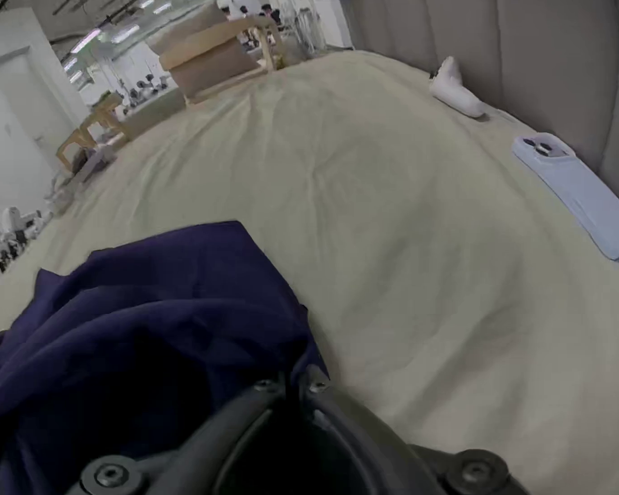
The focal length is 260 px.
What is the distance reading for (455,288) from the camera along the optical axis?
0.432 feet

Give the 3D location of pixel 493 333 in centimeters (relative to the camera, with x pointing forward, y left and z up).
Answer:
(10.9, -9.9, -4.4)

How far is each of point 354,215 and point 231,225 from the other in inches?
3.96

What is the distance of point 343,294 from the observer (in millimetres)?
149

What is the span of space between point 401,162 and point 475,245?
10.4cm

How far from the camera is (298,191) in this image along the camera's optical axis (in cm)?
22.2

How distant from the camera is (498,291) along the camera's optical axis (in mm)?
122

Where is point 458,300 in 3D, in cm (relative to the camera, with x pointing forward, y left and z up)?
(12.7, -8.4, -2.9)

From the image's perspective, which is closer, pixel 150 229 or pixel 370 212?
pixel 370 212

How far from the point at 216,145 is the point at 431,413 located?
1.327 ft

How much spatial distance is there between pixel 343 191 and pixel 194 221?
0.148 m

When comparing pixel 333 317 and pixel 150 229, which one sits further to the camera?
pixel 150 229

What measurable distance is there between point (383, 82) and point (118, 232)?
0.471m

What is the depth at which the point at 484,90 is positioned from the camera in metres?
0.265

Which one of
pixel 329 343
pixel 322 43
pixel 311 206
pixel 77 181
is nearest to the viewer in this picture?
pixel 329 343

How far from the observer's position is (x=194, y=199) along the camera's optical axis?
0.880 feet

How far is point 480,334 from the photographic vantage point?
11.2 centimetres

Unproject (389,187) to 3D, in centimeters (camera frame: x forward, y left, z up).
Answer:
(19.8, -6.4, 4.9)

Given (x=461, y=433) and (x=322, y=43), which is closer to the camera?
(x=461, y=433)

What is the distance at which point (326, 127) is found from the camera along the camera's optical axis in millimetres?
293

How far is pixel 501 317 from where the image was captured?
0.113 metres

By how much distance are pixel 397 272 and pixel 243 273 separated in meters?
0.095

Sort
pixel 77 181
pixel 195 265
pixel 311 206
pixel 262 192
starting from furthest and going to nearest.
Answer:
pixel 77 181 > pixel 262 192 > pixel 311 206 > pixel 195 265
